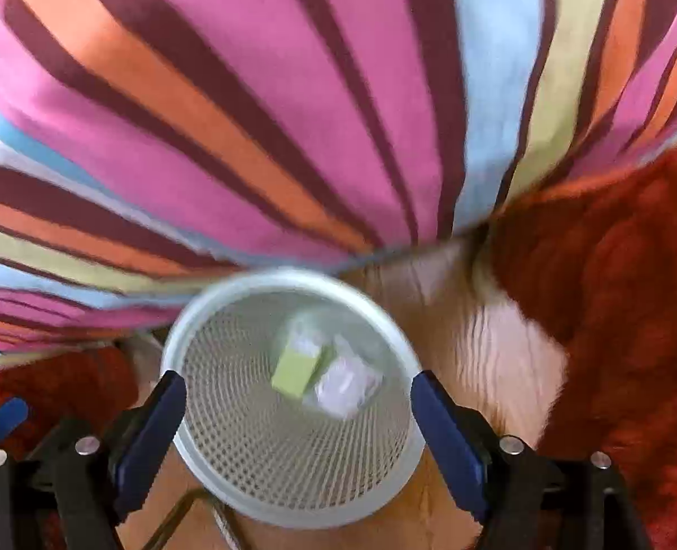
So how far away from us is the spot at column 27, row 253 in this picture? -> 120 mm
So how far away from us is the spot at column 81, row 89 in this picture? -> 63 mm
So how far away from us is the spot at column 247, row 414 in this picture? -> 395 mm
So how far away from us is the spot at column 484, row 336 in this picture? -> 472 mm
So how far away from us is the spot at column 356, row 145 in this picture? -> 129 mm
So how far away from us is the spot at column 416, row 295 in this picture? -> 490 mm
Estimate depth: the spot at column 298, row 195. -> 155 mm
Can you estimate how far the spot at column 27, row 253 is from the spot at column 484, row 336? -> 520 mm
